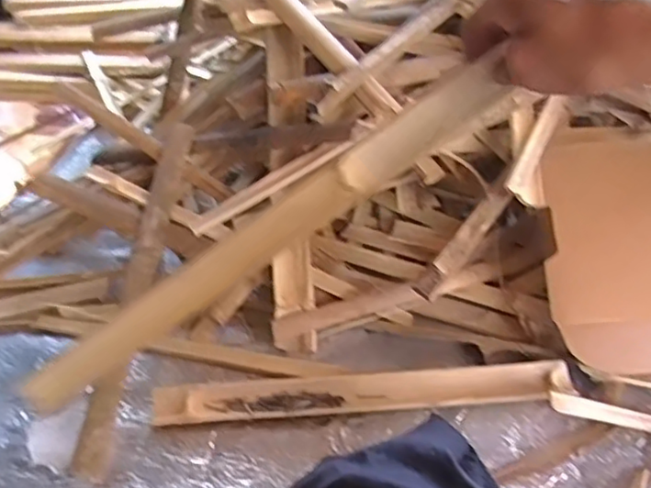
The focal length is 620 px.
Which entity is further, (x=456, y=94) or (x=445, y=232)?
(x=445, y=232)

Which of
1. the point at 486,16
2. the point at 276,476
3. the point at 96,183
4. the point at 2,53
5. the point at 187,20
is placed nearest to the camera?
the point at 486,16

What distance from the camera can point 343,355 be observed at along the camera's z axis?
0.859m

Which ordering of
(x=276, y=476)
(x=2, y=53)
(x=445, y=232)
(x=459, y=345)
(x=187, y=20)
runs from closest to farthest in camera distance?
(x=276, y=476) → (x=459, y=345) → (x=445, y=232) → (x=187, y=20) → (x=2, y=53)

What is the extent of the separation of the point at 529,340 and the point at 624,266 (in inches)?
6.06

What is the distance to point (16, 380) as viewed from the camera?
85.4 cm

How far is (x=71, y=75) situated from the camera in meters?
1.554

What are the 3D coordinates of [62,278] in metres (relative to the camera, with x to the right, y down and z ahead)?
(-0.414, 0.054, 1.004)

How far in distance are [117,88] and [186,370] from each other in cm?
79.9

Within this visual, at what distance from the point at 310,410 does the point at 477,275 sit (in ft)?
1.001

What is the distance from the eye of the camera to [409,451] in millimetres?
552

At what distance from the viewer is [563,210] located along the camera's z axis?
79.0 cm

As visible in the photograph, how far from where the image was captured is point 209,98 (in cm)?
106.7

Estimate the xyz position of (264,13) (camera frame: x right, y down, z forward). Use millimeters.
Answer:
(-88, -339, 918)

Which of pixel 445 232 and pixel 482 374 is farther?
pixel 445 232

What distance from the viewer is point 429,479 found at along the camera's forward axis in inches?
20.86

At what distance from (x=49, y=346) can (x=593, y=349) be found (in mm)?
733

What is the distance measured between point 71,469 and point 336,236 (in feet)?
1.651

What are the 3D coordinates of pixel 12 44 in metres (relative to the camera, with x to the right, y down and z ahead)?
(-0.799, -0.511, 1.631)

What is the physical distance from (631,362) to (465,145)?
1.204ft

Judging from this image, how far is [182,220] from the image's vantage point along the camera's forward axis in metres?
0.911

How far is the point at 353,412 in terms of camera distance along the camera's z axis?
2.501ft

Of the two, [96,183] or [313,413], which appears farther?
[96,183]
